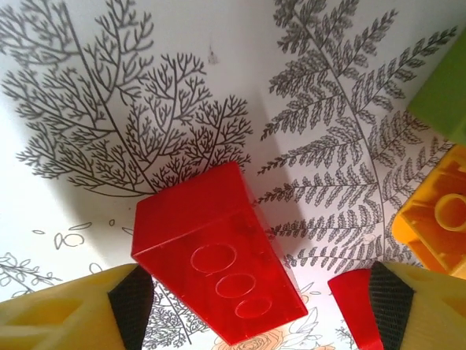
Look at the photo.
(1) To put a marker next to the red studded plastic brick at (200, 239) on the side farthest from the lime green lego at (459, 101), should it go on the left or right of the red studded plastic brick at (200, 239) in the photo?
Solution: left
(2) In the camera image, if the gripper moves a little to the right, is it moving away from or toward the lime green lego at (459, 101)?
Solution: toward
